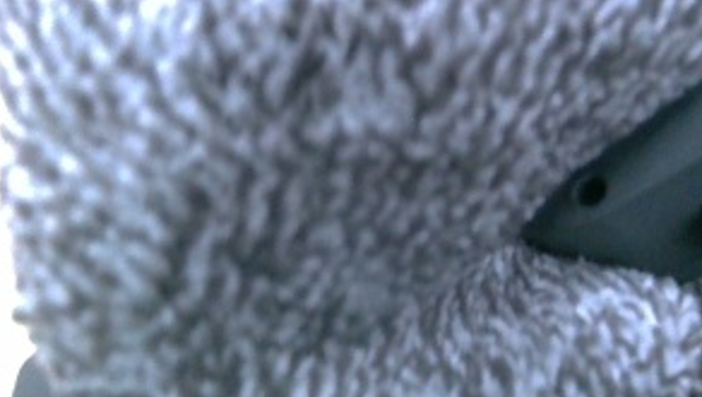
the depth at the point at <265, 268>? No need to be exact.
4 centimeters

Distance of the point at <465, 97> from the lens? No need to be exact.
4 centimeters

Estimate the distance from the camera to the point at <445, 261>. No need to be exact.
5 centimeters

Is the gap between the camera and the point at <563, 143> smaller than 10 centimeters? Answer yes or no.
Yes

